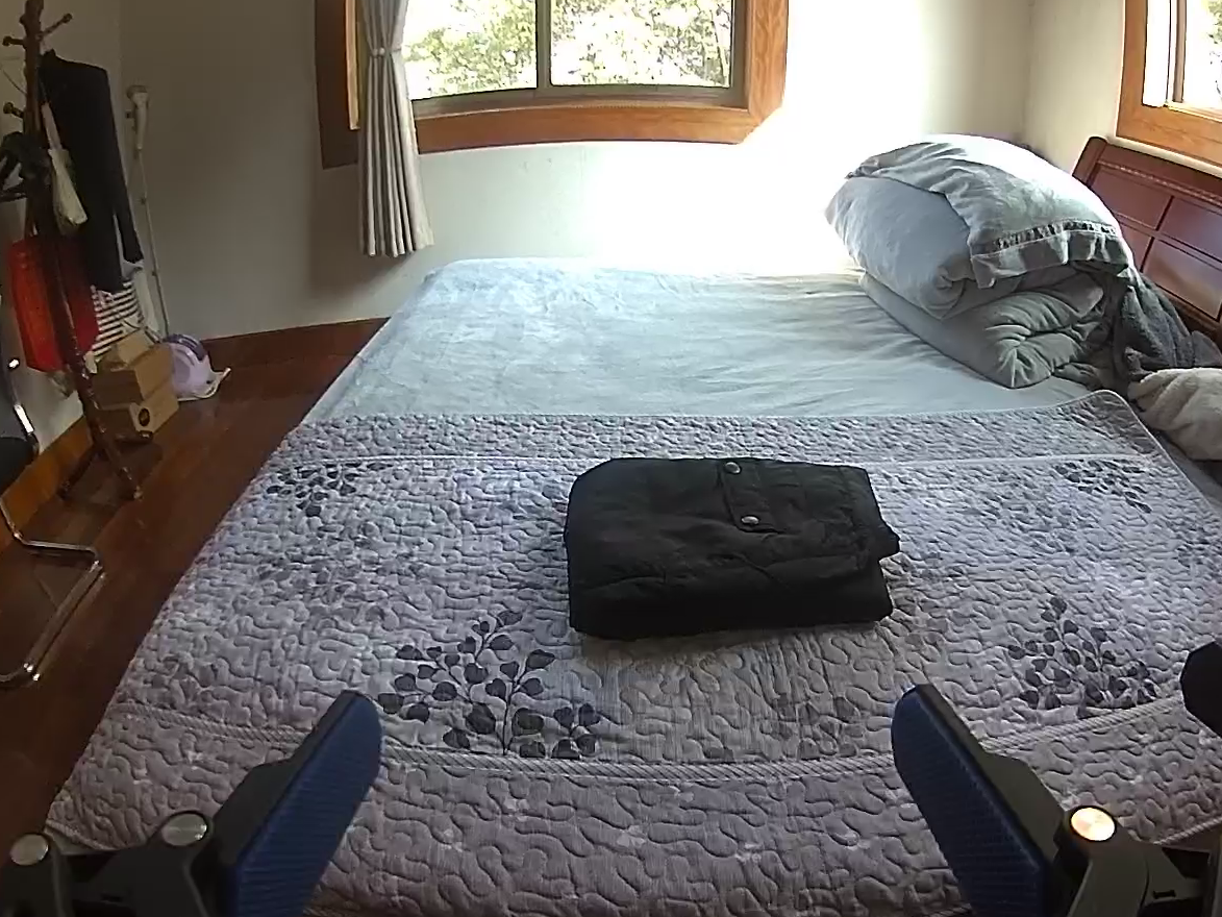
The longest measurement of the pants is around 34 cm.
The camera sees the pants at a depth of 61 cm.
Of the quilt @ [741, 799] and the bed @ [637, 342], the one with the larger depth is the bed.
